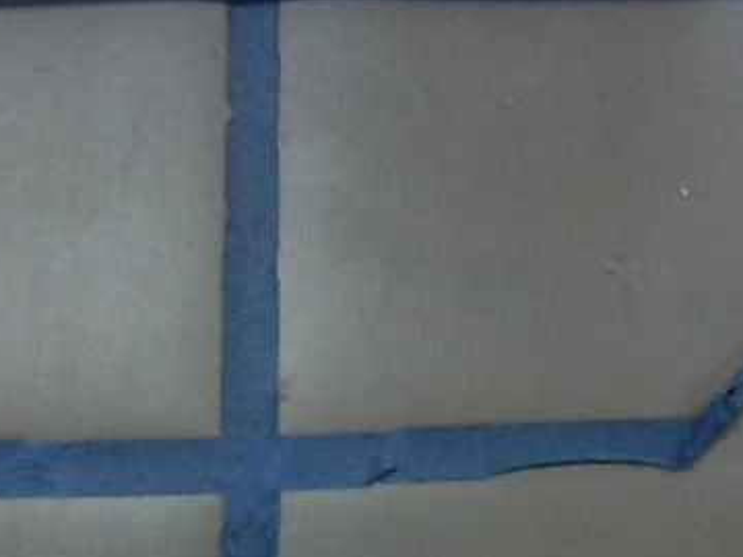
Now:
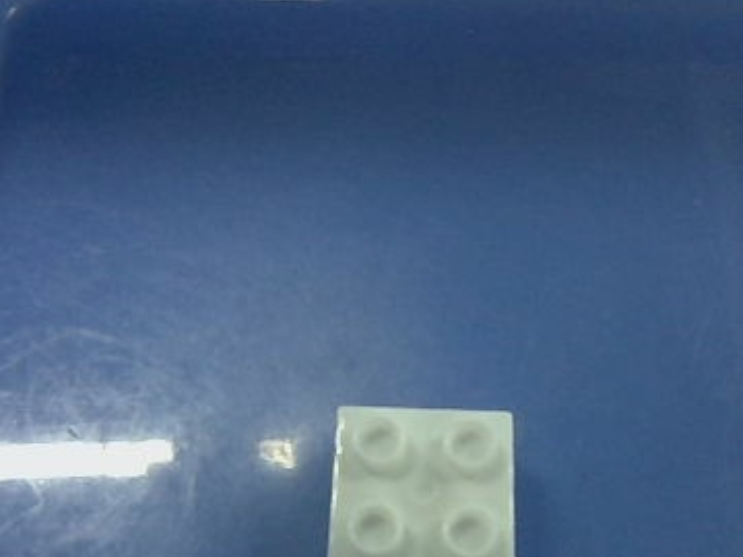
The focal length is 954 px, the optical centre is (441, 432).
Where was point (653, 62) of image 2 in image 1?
out of view
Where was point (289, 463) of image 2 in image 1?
out of view
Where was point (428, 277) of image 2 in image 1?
out of view
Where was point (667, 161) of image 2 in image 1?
out of view
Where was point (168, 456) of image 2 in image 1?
out of view
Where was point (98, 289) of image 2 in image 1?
out of view
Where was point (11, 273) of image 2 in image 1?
out of view
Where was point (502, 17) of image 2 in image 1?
out of view
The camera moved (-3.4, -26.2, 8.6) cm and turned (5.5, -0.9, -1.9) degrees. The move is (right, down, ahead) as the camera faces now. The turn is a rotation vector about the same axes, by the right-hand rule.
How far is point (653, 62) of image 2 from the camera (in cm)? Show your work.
In image 1: out of view, so can't triangulate
Depth ≈ 23.1 cm
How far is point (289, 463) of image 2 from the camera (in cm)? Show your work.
In image 1: out of view, so can't triangulate
Depth ≈ 18.9 cm
